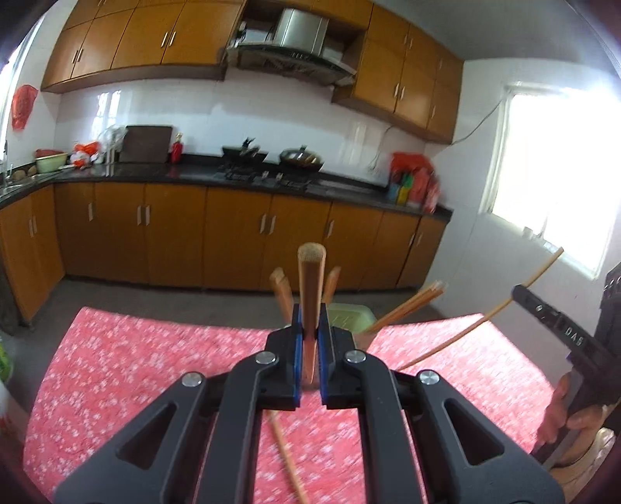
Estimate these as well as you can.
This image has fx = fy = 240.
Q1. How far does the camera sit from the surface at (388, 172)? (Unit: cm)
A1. Around 214.6 centimetres.

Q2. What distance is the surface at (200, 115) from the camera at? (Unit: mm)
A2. It's roughly 1452 millimetres from the lens.

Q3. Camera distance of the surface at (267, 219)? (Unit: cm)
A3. 140.2 centimetres from the camera.

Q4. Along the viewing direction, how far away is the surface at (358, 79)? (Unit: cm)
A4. Approximately 134.1 centimetres.

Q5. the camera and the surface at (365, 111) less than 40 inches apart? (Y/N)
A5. N

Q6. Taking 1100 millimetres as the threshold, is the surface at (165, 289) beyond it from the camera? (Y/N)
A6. Y

